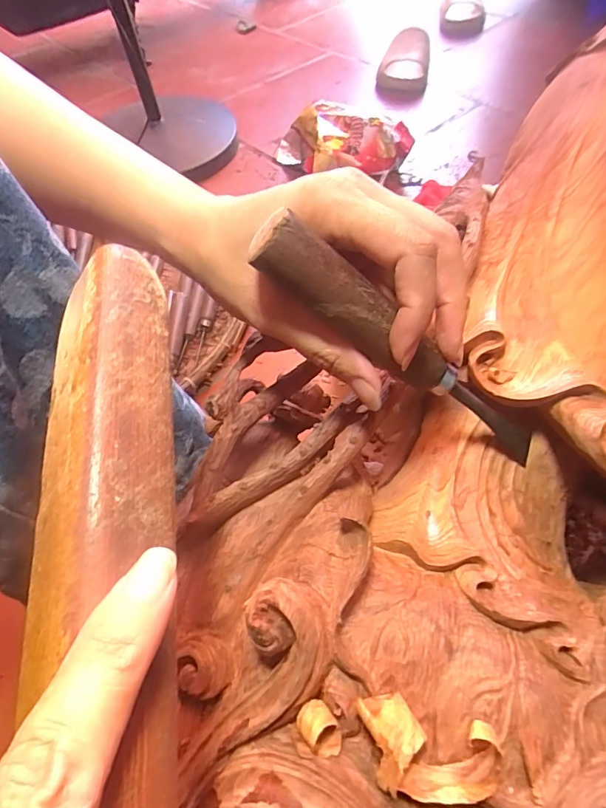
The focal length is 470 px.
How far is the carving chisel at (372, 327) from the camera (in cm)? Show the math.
Edges: (259, 230), (526, 464)
Actual size ≈ 15.4 cm
Size in the image = √((526 - 259)² + (464 - 230)²) = 355 px
Depth = focal length · actual size / size in the image = 470 · 15.4 / 355 = 20.4 cm
